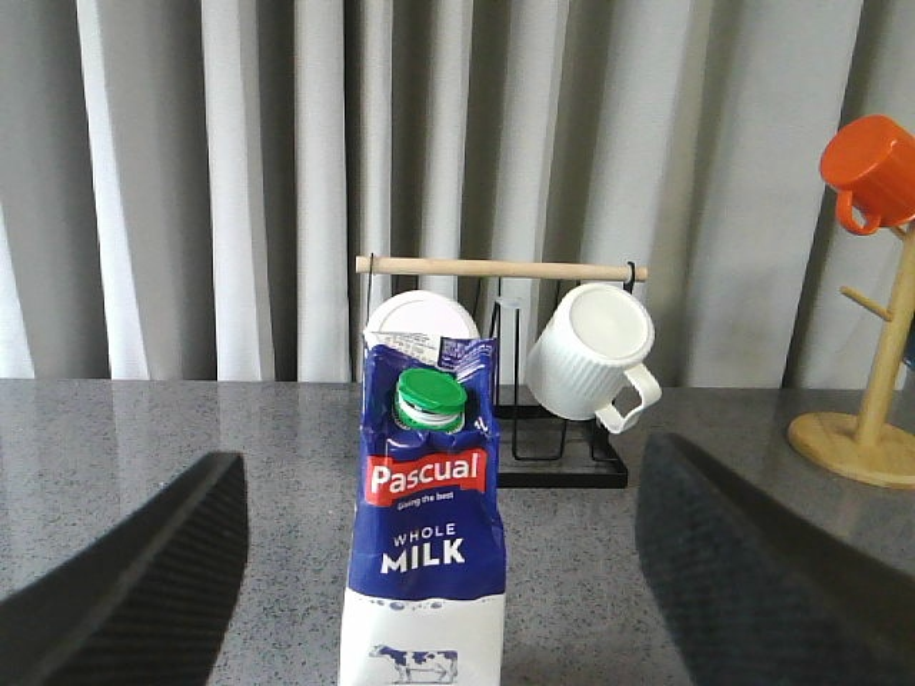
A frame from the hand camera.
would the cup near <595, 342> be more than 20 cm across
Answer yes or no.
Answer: no
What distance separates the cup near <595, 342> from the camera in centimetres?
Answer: Estimated at 53.0 cm.
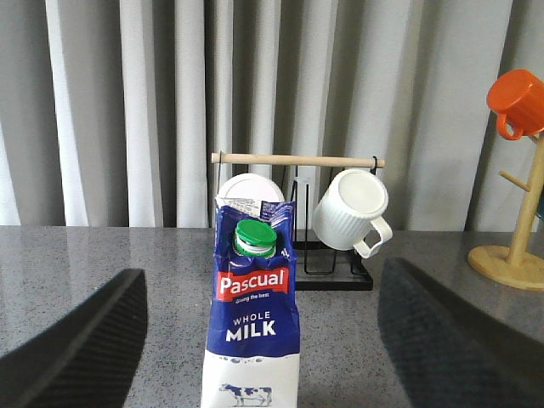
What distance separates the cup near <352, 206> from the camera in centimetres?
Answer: Estimated at 52.9 cm.
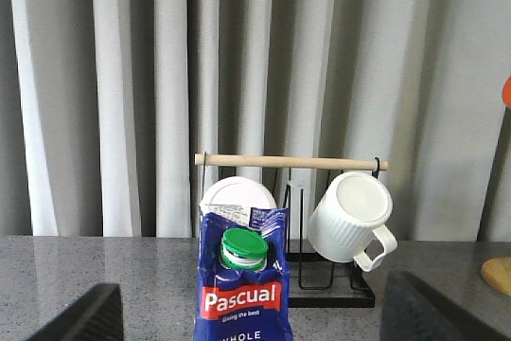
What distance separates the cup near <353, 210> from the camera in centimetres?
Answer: Estimated at 53.1 cm.
